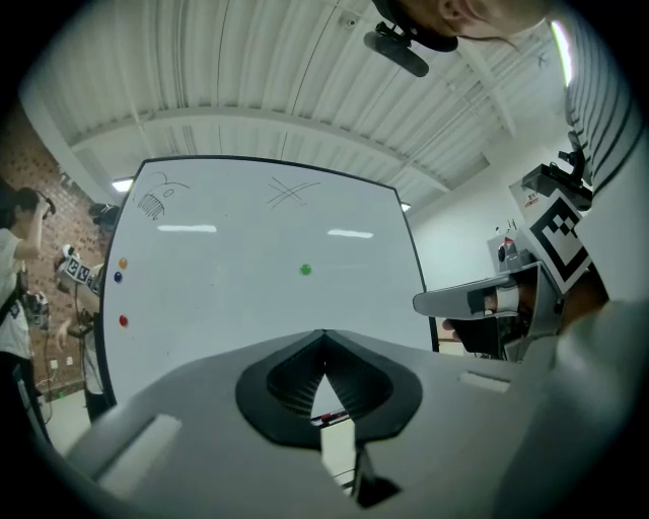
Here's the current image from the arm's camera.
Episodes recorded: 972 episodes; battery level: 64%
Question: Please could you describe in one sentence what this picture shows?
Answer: A wide-angle view from a gripper faces a large board with a few marker sketches and coloured round magnets, in a room with a white ribbed ceiling and people at the edges.

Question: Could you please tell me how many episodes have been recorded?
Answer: 972 episodes

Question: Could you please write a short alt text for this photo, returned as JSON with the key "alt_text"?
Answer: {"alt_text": "Fisheye view past a dark gripper towards a whiteboard with marker drawings and round magnets, with people nearby"}

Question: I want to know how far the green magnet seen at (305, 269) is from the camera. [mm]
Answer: 457 mm

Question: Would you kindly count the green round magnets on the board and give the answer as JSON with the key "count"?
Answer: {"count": 1}

